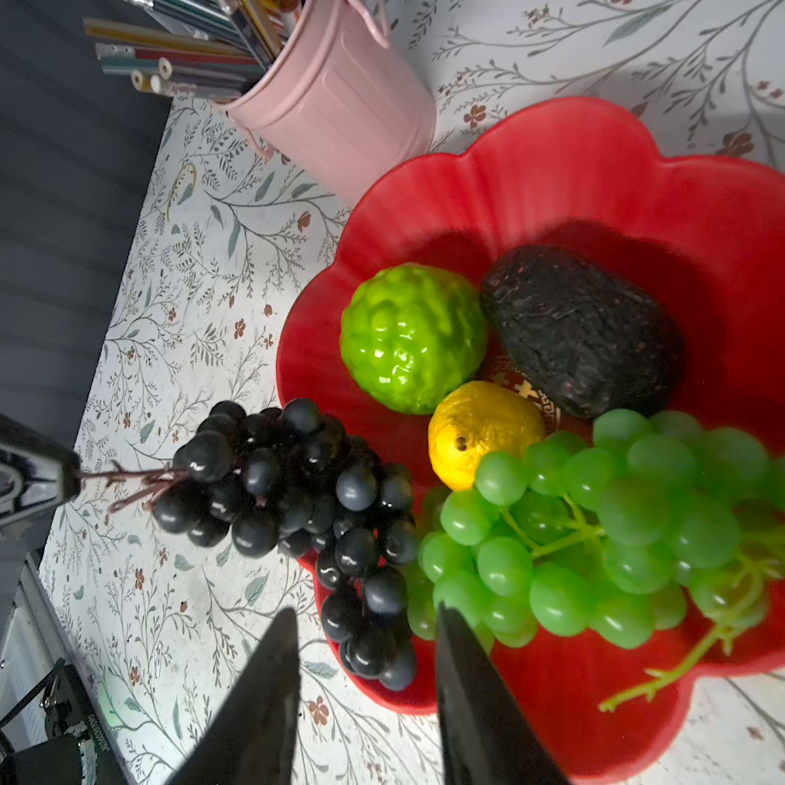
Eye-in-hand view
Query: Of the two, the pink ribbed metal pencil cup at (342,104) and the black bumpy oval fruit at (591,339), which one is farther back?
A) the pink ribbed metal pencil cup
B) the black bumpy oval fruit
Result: A)
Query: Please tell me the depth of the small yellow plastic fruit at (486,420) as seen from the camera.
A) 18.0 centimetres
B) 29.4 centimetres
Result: A)
